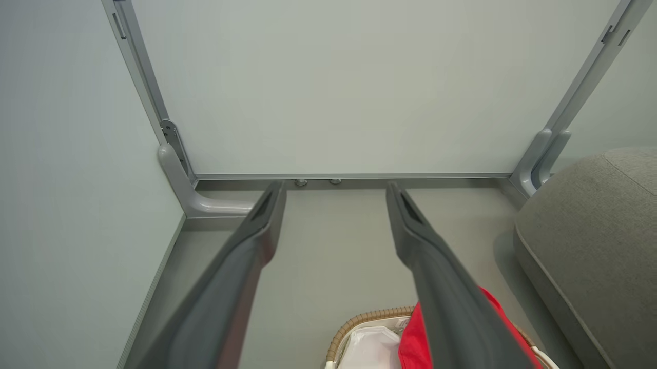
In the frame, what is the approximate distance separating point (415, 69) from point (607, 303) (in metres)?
0.519

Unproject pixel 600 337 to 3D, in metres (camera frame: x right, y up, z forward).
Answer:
(0.423, -0.253, 0.362)

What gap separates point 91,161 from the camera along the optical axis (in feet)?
0.985

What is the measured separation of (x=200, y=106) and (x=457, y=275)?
59.1 cm

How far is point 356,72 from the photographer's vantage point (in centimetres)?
52.5

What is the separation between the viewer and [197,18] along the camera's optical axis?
430mm

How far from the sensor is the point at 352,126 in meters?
0.606

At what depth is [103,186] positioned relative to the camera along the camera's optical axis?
0.320 m

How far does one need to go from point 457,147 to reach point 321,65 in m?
0.428

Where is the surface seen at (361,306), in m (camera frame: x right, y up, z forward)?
(0.064, -0.266, 0.507)

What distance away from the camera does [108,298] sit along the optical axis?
0.323m

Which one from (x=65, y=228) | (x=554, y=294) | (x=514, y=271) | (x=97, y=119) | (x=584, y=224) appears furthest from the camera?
(x=514, y=271)

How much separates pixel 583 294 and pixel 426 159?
0.419 meters

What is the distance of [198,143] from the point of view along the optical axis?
0.591 metres

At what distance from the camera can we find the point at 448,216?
0.714 m

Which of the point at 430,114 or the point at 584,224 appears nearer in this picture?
the point at 584,224

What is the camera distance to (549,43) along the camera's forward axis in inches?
20.64

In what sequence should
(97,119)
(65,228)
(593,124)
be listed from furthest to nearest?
(593,124) → (97,119) → (65,228)

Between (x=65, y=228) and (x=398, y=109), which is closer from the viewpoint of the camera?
(x=65, y=228)

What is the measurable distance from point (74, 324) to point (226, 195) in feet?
1.511

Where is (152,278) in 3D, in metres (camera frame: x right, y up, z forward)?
(-0.311, -0.178, 0.426)

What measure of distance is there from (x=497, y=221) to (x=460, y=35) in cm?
51.6

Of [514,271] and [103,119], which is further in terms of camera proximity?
[514,271]
